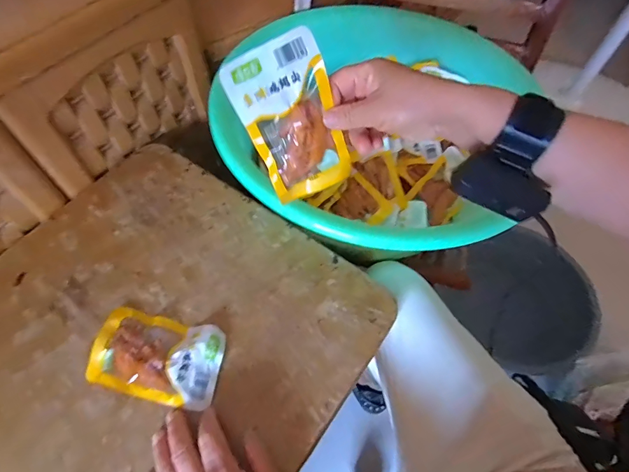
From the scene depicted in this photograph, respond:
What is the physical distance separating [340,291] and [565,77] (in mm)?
1290

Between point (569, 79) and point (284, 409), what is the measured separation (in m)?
1.418

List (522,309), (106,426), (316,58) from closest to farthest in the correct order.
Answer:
(316,58), (106,426), (522,309)

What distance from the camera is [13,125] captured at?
404mm

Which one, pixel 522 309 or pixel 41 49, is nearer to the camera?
pixel 41 49

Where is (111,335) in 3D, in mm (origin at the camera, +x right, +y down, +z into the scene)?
(-219, 107, 402)

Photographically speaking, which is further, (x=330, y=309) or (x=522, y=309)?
(x=522, y=309)

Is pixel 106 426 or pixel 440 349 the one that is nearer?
pixel 106 426

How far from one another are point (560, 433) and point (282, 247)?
1.223 feet

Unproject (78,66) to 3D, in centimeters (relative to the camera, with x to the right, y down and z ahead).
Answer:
(-27.7, -19.9, 42.9)

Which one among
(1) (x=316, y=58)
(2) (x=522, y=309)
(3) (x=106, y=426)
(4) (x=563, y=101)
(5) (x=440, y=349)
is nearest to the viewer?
(1) (x=316, y=58)

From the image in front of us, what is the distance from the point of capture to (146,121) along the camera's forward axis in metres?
0.559

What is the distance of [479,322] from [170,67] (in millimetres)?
777

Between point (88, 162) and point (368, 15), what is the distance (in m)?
0.508

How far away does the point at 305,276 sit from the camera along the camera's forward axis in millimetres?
458

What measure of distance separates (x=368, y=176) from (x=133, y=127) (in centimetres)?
35.9

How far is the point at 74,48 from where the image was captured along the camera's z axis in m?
0.417

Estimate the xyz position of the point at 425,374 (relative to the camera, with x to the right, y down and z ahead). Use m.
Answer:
(0.125, 0.156, 0.444)

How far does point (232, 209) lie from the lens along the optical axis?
0.504 metres

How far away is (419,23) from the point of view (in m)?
0.652

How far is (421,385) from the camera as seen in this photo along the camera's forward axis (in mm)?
441

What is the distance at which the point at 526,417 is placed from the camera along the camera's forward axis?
419 mm

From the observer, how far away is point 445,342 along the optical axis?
1.470ft
